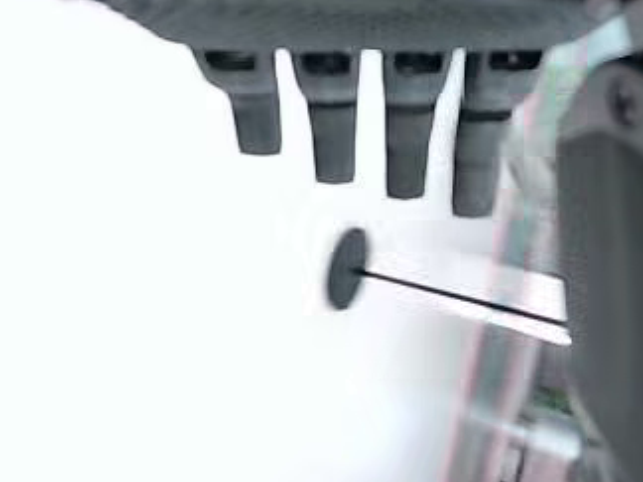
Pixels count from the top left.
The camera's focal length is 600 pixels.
**Question:** What's the camera's distance to the point at [642, 131], in cm?
**Answer:** 6.1

**Question:** What's the camera's distance to the point at [556, 2], in cm?
**Answer:** 6.2

**Question:** What's the camera's distance to the point at [348, 36], in cm?
**Answer:** 7.9

**Question:** What's the camera's distance to the point at [336, 137], in cm?
**Answer:** 14.9

**Question:** What's the camera's distance to the point at [24, 346], in cm?
**Answer:** 88.0

